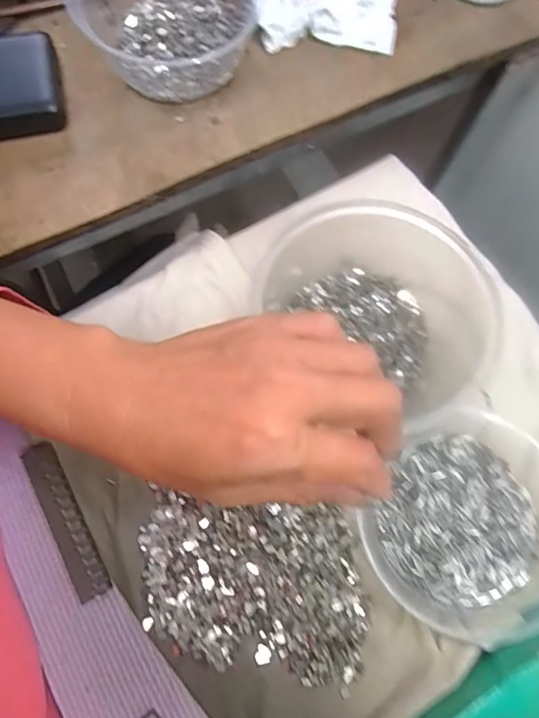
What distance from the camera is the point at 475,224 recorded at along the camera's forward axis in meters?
0.582

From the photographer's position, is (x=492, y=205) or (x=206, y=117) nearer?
(x=206, y=117)

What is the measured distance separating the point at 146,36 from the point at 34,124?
0.112 m

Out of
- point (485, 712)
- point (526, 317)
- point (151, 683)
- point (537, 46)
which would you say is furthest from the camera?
point (537, 46)

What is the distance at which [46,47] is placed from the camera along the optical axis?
0.361 m

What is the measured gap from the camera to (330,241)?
1.263ft

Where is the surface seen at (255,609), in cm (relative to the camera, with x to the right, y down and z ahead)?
(-0.8, 14.3, 29.1)

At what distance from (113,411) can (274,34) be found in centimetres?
34.1

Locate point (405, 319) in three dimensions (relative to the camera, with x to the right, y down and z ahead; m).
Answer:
(0.093, -0.027, 0.351)

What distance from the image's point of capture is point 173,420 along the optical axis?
7.32 inches

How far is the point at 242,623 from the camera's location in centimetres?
29.4

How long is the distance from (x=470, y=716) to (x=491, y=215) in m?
0.484

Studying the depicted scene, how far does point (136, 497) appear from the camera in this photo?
1.047 ft

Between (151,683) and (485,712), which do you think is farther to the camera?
(151,683)

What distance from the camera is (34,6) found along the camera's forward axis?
0.397 meters

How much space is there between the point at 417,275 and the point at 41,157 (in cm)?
29.3

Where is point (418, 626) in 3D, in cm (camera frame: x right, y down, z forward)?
(8.5, 15.4, 29.7)

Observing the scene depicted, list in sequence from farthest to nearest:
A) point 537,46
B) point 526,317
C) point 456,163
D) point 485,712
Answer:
point 456,163 → point 537,46 → point 526,317 → point 485,712

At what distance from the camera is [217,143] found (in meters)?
0.375

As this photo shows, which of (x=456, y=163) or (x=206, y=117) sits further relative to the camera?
(x=456, y=163)

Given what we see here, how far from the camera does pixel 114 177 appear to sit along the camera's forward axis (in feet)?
1.177

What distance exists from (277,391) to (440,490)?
0.179 m
